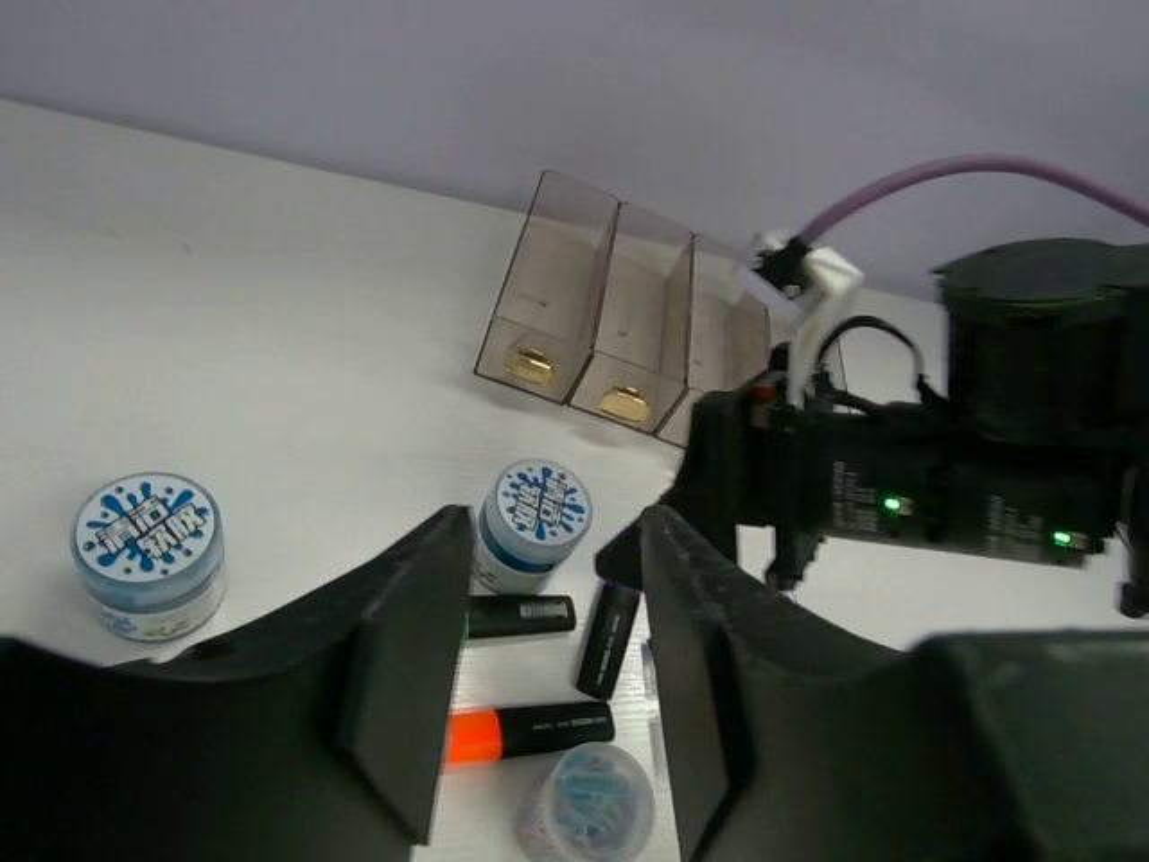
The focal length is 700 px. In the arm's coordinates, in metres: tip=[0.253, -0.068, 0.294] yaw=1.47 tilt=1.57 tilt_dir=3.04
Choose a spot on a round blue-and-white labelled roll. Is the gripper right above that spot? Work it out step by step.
Round blue-and-white labelled roll: at (149, 530)
Spot straight below the gripper: (381, 807)
Offset right in the picture ~ -0.134 m
Offset up in the picture ~ 0.096 m
Picture right, in the arm's axes = (cos(yaw), sin(yaw)) = (cos(1.47), sin(1.47)) = (0.101, 0.995)
Picture up, in the arm's axes = (-sin(yaw), cos(yaw)) = (-0.995, 0.101)
Move = offset right * picture right + offset up * picture up = -0.134 * (0.101, 0.995) + 0.096 * (-0.995, 0.101) = (-0.109, -0.124) m
New position = tip + move = (0.253, -0.068) + (-0.109, -0.124) = (0.144, -0.192) m
Length of the move = sqrt((-0.109)**2 + (-0.124)**2) = 0.165 m
Lined up (within 0.02 m)? 0.165 >= 0.02, so no
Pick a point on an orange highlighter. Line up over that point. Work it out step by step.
Orange highlighter: at (516, 731)
Spot straight below the gripper: (381, 807)
Offset right in the picture ~ 0.066 m
Offset up in the picture ~ 0.041 m
Picture right, in the arm's axes = (cos(yaw), sin(yaw)) = (cos(1.47), sin(1.47)) = (0.101, 0.995)
Picture up, in the arm's axes = (-sin(yaw), cos(yaw)) = (-0.995, 0.101)
Move = offset right * picture right + offset up * picture up = 0.066 * (0.101, 0.995) + 0.041 * (-0.995, 0.101) = (-0.034, 0.070) m
New position = tip + move = (0.253, -0.068) + (-0.034, 0.070) = (0.219, 0.002) m
Length of the move = sqrt((-0.034)**2 + 0.070**2) = 0.078 m
Lined up to begin with (within 0.02 m)? 0.078 >= 0.02, so no
